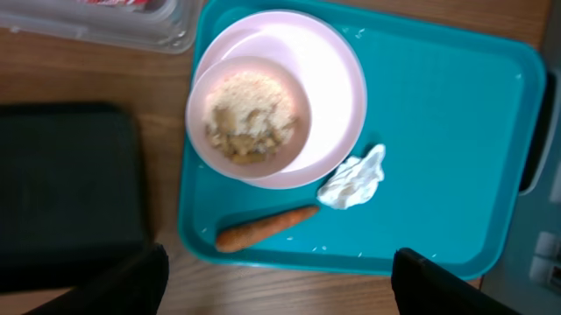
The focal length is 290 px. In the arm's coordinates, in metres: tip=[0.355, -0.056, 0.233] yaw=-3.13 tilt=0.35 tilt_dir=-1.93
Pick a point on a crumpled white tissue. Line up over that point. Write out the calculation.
Crumpled white tissue: at (356, 182)
Where the gripper would land: (255, 164)
Error right in the picture ≈ 0.116 m
Error up in the picture ≈ -0.024 m
Picture right, in the arm's axes = (cos(yaw), sin(yaw)) = (cos(-3.13), sin(-3.13)) = (-1.000, -0.012)
Picture up, in the arm's axes = (-sin(yaw), cos(yaw)) = (0.012, -1.000)
Move = error right × picture right + error up × picture up = 0.116 × (-1.000, -0.012) + (-0.024) × (0.012, -1.000) = (-0.116, 0.023) m
Target = tip + move = (0.355, -0.056) + (-0.116, 0.023) = (0.239, -0.033) m
Length of the move = √((-0.116)² + 0.023²) = 0.118 m
Lined up already (within 0.02 m)? 0.118 ≥ 0.02, so no
